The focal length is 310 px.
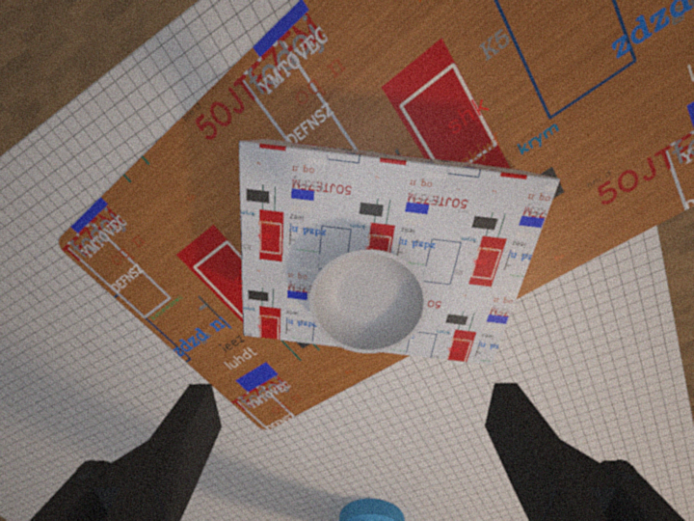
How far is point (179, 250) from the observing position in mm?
282

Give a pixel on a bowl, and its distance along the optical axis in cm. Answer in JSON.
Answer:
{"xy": [368, 301], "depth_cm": 22.0}

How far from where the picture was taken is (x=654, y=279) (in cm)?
27.2

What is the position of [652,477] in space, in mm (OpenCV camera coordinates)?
(364, 258, 367)

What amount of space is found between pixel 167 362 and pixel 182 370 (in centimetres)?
1.8

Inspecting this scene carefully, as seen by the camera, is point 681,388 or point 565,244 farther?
point 681,388

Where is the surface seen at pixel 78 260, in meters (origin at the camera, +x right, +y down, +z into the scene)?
(-0.254, 0.000, 0.291)

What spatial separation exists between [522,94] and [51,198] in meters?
0.395

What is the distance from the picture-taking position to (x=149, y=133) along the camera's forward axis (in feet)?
0.807

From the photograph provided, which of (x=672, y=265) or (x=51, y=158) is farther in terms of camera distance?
(x=672, y=265)

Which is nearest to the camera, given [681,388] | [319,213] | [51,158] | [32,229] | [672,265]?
[319,213]

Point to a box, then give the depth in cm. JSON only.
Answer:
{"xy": [399, 215], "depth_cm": 19.9}

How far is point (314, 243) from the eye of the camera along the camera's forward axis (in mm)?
209

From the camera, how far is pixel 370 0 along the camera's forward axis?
206 mm

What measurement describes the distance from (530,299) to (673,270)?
3.749 ft

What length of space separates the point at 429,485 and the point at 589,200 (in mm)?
376

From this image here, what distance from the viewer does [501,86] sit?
0.221m

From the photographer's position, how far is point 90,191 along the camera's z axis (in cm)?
26.6

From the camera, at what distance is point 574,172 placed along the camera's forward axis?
0.241m
